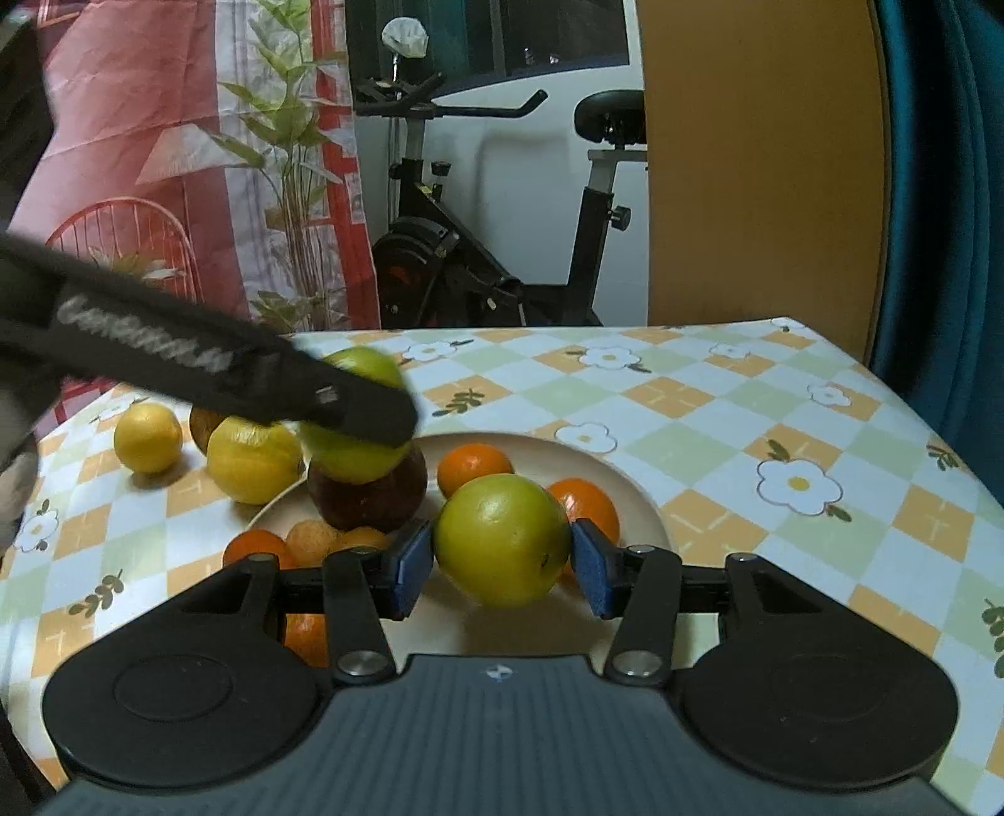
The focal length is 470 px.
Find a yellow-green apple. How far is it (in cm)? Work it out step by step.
Position in the image: (502, 534)
Edges: (462, 589), (544, 490)
Apparent span = sqrt((544 - 462)**2 + (589 - 490)**2) = 129 px
True span ~ 3.7 cm
Depth = focal length * true span / apparent span = 470 * 3.7 / 129 = 13.5 cm
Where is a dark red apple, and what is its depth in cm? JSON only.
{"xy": [371, 496], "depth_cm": 20.1}
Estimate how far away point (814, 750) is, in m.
0.033
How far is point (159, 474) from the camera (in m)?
0.296
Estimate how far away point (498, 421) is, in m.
0.332
